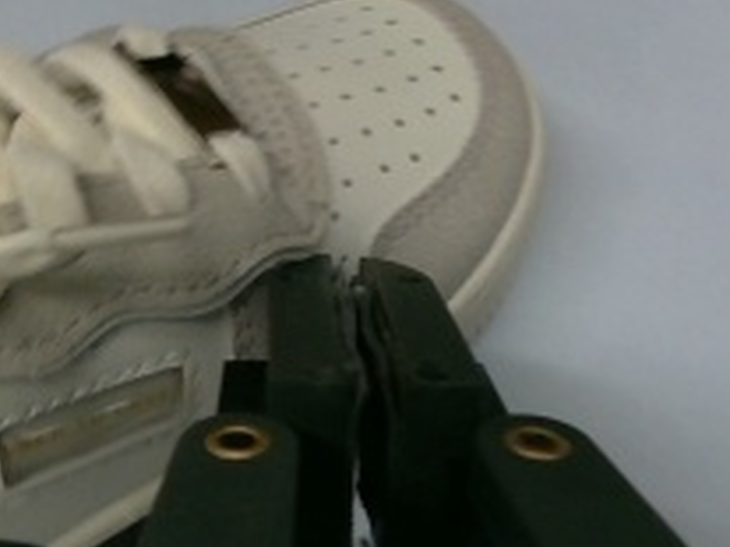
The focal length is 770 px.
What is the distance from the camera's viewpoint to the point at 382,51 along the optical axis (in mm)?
137

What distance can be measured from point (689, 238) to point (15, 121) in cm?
11.7

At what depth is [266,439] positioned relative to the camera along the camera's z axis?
0.223 feet

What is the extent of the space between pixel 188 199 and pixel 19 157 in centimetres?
2.2

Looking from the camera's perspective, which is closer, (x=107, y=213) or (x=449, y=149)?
(x=107, y=213)

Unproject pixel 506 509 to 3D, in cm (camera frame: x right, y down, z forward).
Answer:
(1.1, 1.9, 6.3)

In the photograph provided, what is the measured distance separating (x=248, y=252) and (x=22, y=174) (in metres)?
0.030

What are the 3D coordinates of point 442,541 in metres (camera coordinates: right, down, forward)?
(0.007, 0.026, 0.075)

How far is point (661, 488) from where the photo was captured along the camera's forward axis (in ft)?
0.407

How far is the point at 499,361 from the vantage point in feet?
0.444

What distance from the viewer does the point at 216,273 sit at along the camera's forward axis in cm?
9.7

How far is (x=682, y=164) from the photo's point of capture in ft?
0.507

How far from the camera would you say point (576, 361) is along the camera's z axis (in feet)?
0.445

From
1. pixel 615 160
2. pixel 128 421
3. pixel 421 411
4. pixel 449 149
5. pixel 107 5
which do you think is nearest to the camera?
pixel 421 411

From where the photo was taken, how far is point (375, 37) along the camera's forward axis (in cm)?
14.1

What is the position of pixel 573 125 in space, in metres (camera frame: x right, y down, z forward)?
(0.042, -0.030, 0.161)

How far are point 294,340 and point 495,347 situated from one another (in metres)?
0.062

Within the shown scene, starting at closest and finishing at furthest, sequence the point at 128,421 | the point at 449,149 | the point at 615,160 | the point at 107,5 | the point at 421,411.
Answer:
the point at 421,411 → the point at 128,421 → the point at 449,149 → the point at 615,160 → the point at 107,5

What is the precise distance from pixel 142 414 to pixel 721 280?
4.04 inches

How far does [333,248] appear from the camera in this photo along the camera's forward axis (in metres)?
0.108

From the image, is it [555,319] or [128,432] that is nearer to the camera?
[128,432]

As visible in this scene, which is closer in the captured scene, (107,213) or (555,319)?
(107,213)

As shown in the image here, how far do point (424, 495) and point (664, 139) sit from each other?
0.360ft
